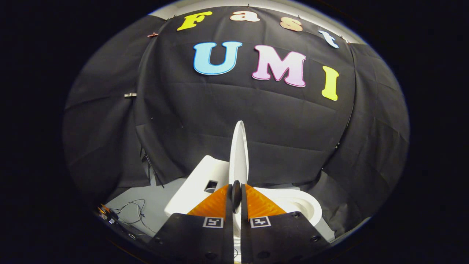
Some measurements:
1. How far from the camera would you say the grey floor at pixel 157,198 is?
0.765 metres, roughly.
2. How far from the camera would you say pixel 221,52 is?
0.627 metres, roughly.
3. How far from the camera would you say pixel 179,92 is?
0.755 metres, roughly.
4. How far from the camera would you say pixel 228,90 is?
0.741 metres, roughly.
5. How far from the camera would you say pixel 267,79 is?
0.690 metres, roughly.
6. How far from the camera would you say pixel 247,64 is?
0.658 metres, roughly.
